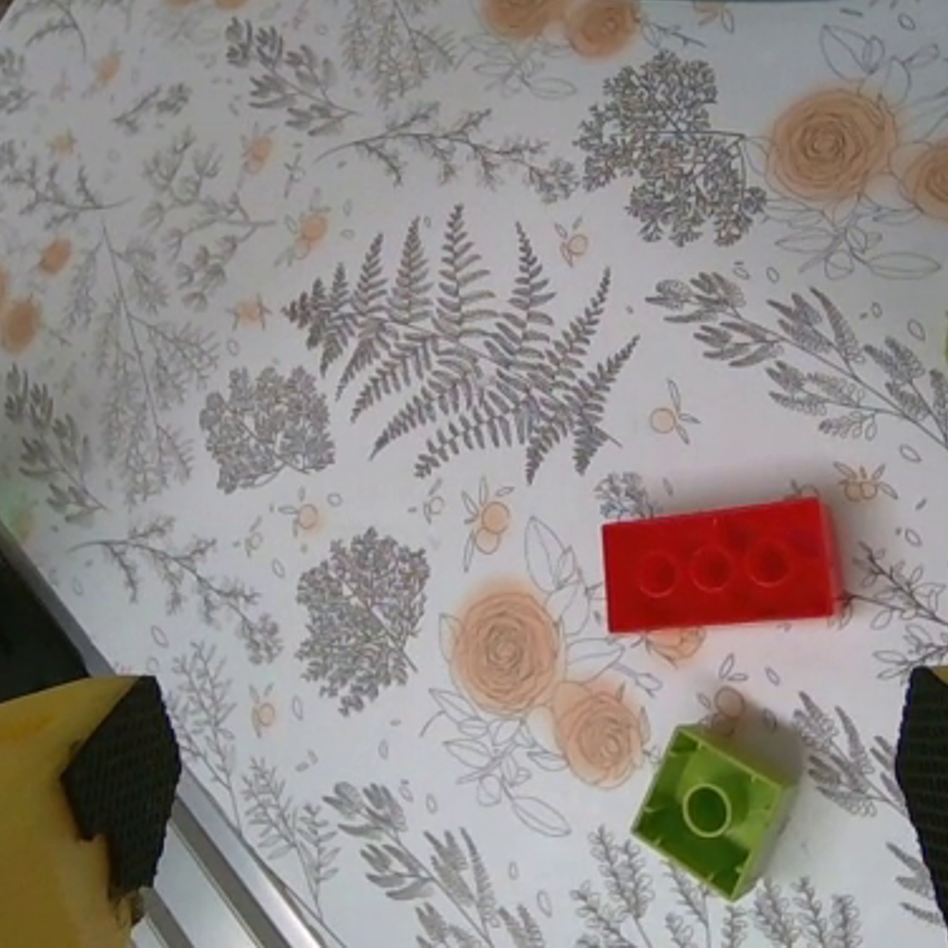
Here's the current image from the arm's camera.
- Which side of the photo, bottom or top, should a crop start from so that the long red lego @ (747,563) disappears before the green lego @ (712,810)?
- top
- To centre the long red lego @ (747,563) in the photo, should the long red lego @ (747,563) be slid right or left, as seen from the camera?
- left
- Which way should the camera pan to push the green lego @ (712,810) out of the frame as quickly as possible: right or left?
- left
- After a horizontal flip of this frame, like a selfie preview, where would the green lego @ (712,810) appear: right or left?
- left
